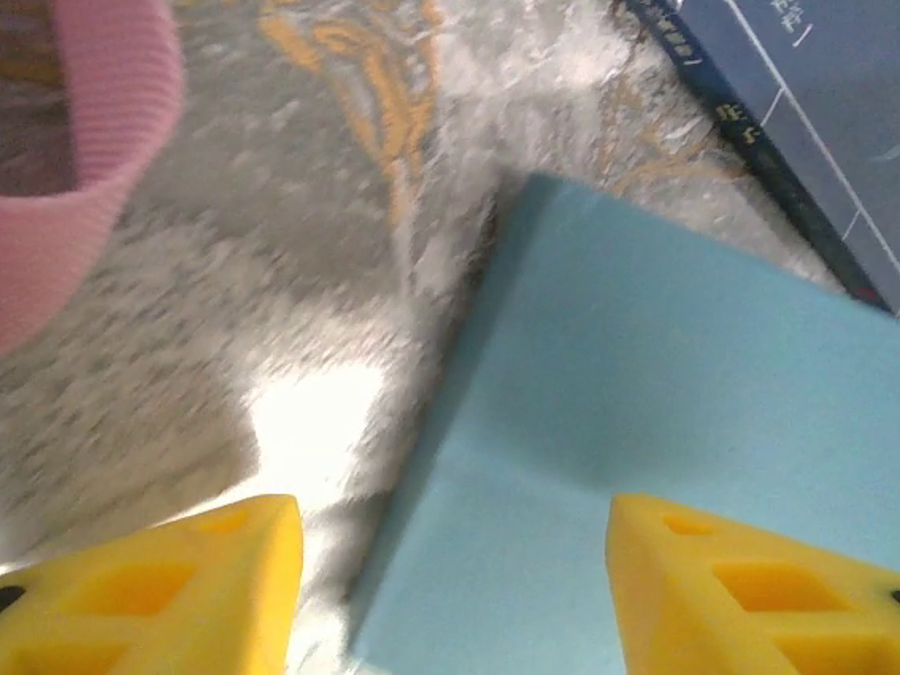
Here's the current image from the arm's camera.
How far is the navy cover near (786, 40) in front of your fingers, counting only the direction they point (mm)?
Something like 57 millimetres.
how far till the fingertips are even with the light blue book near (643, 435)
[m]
Roughly 0.015 metres.
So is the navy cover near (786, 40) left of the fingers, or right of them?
Right, no doubt.
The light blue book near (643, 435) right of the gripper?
Yes.
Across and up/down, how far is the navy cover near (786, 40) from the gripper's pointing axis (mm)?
Move the gripper 62 millimetres to the right and 65 millimetres up.
